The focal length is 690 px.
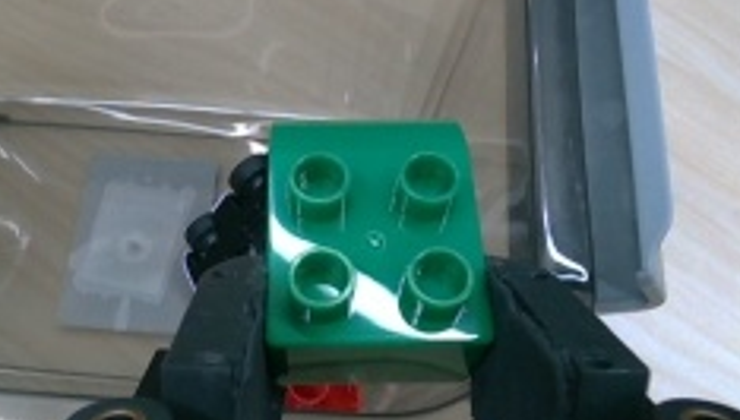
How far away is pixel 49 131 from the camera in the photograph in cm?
26.9

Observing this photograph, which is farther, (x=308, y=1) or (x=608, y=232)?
(x=308, y=1)

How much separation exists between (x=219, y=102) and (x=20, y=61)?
3.45 inches

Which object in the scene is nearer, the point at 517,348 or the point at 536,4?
the point at 517,348

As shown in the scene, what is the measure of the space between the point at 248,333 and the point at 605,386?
3.9cm

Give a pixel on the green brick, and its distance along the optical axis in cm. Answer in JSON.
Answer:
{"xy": [374, 241], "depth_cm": 9.8}

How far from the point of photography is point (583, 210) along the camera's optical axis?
12.8 cm

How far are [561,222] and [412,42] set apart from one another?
7.56 inches

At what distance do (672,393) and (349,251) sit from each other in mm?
194

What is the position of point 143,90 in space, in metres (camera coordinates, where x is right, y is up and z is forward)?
(-0.094, 0.050, 0.282)

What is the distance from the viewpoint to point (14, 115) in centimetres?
27.1

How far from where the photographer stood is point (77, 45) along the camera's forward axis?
29.0cm

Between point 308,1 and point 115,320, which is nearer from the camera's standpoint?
point 115,320

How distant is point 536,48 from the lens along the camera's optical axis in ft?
0.471

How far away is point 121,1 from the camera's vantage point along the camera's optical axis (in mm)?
301

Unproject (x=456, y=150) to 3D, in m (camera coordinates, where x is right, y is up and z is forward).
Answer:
(0.013, 0.009, 0.109)

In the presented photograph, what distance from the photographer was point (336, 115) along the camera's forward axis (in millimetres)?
284

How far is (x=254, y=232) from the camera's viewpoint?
215 mm
